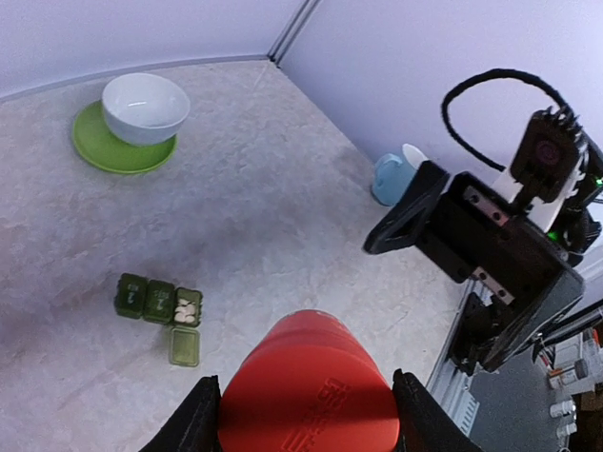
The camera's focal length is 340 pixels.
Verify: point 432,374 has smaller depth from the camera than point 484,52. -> yes
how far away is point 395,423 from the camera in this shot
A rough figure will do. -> 3 inches
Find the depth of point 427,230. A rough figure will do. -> 9 inches
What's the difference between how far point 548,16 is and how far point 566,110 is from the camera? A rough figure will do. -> 12 inches
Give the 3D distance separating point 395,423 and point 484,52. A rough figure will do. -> 28 inches
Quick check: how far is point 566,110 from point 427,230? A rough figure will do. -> 5 inches
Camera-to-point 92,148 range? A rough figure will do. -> 15 inches
